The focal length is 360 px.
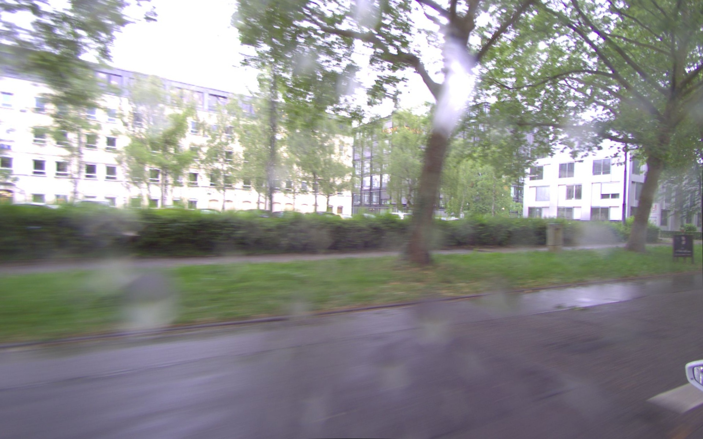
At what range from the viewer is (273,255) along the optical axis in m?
12.6

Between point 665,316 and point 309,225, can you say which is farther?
point 309,225

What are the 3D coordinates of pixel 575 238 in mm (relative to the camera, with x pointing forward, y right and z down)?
(25627, 15720, 1097)

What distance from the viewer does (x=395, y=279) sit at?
29.8 ft

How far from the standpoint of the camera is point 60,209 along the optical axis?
1066 centimetres

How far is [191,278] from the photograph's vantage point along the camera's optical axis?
7.81 metres

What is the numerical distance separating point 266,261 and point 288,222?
435 cm

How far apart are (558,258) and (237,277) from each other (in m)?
12.3

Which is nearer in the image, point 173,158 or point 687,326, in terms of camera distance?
point 687,326

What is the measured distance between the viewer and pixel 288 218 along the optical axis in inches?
563

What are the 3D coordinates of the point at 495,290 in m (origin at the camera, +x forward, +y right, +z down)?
(8.66, 3.39, 1.59)

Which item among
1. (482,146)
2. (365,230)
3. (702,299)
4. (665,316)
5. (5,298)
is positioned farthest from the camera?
(482,146)

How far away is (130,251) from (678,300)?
14.5 meters

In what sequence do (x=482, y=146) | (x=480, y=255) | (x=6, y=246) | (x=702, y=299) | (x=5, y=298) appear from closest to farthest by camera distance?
(x=5, y=298), (x=702, y=299), (x=6, y=246), (x=480, y=255), (x=482, y=146)

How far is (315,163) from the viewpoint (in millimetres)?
31560

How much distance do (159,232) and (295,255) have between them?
15.1 ft

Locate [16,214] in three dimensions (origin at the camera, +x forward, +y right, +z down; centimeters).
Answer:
(990, -928, -19)

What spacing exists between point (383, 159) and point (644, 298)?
94.8ft

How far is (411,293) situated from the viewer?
8107 mm

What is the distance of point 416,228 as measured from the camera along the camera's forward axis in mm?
10722

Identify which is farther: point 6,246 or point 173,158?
point 173,158

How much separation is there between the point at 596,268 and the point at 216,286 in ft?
38.6

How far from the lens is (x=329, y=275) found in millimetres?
8952
